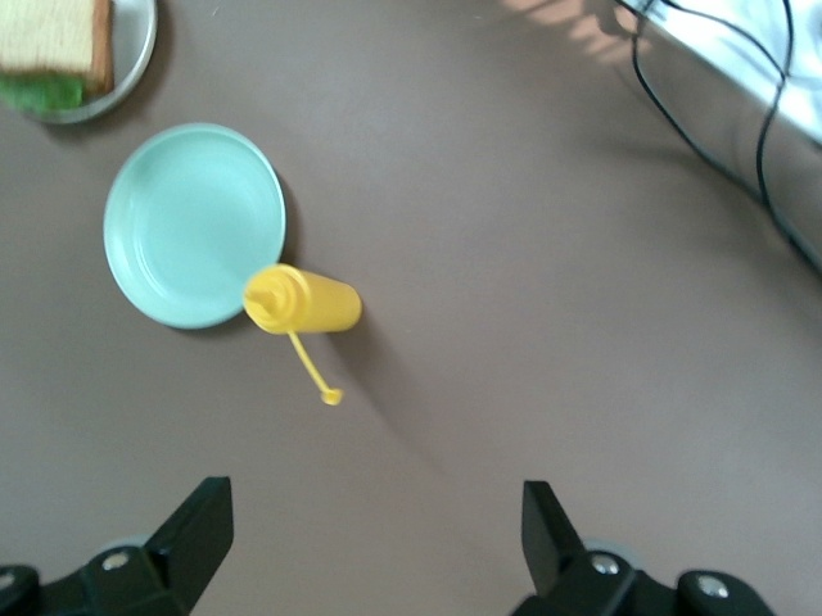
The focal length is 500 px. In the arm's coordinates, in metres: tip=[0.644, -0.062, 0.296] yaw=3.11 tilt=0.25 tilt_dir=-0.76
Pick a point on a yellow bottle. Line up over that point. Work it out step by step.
Yellow bottle: at (289, 300)
Going straight down, the gripper lands at: (460, 390)
Error right in the image ≈ -0.099 m
Error up in the image ≈ 0.075 m
Image right, in the arm's axes = (cos(yaw), sin(yaw)) = (cos(3.11), sin(3.11)) = (-1.000, 0.032)
Image up, in the arm's axes = (-sin(yaw), cos(yaw)) = (-0.032, -1.000)
Move = error right × image right + error up × image up = -0.099 × (-1.000, 0.032) + 0.075 × (-0.032, -1.000) = (0.097, -0.078) m
Target = tip + move = (0.644, -0.062) + (0.097, -0.078) = (0.741, -0.140) m
Distance to move = √(0.097² + (-0.078)²) = 0.124 m
Lined up already (within 0.02 m)? 0.124 ≥ 0.02, so no
